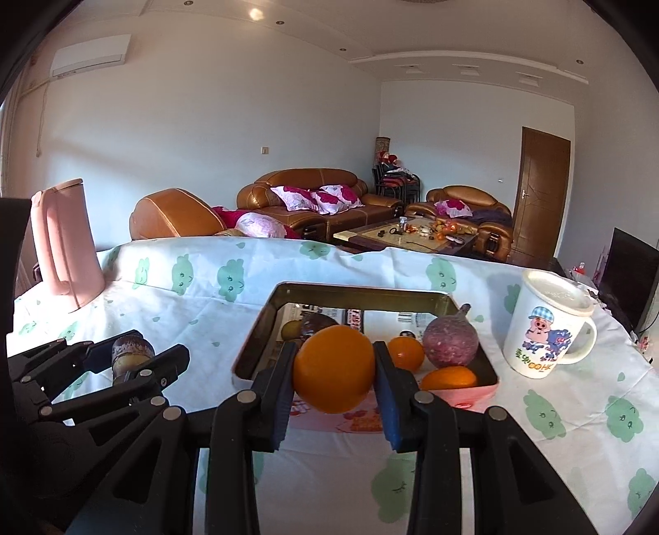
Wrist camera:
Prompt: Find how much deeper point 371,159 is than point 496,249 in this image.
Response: 1.47 m.

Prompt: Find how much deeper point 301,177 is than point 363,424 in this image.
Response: 2.63 m.

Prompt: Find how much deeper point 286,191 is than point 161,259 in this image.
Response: 2.04 m.

